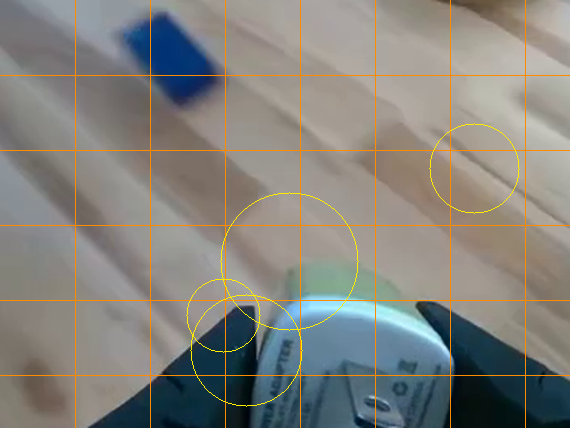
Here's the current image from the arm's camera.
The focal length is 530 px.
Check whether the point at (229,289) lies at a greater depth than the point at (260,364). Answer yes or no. yes
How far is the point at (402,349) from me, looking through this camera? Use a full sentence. The distance from the camera to the point at (402,349) comes out to 7.9cm.
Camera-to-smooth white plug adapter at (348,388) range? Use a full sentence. The distance from the camera to the smooth white plug adapter at (348,388) is 7.9cm.
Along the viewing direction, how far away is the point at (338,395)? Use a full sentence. The point at (338,395) lies at roughly 8.0cm from the camera.
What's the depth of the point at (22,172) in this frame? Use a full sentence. The picture puts the point at (22,172) at a depth of 31.4cm.
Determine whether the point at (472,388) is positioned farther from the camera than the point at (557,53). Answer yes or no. no
